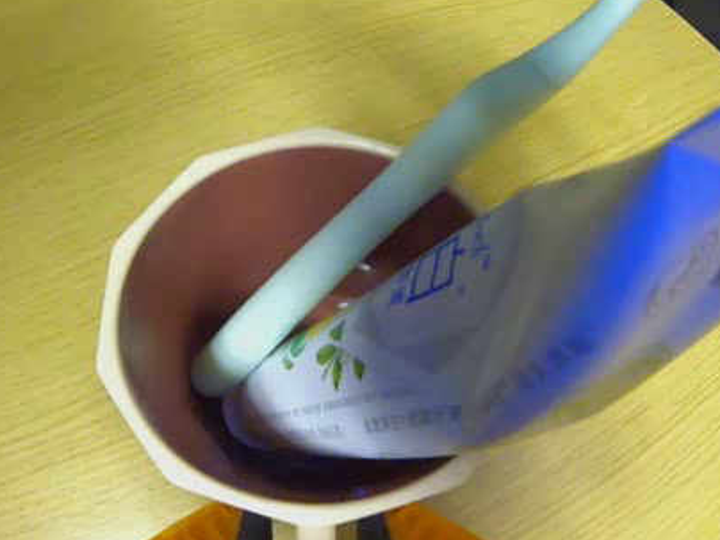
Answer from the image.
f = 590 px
Input: Where along the depth axis is pixel (8,323), counting from the camera?
Output: 206 millimetres
Input: Where along the depth axis is pixel (75,523), counting from the camera?
Output: 176 millimetres
Input: Where along the depth axis is pixel (394,20), counting from the camera?
Output: 298 millimetres
Input: Where along the depth axis is pixel (446,56), counting from the camera?
Output: 288 millimetres
Input: Where along the depth axis is pixel (107,245), counting from the camera?
Output: 226 millimetres
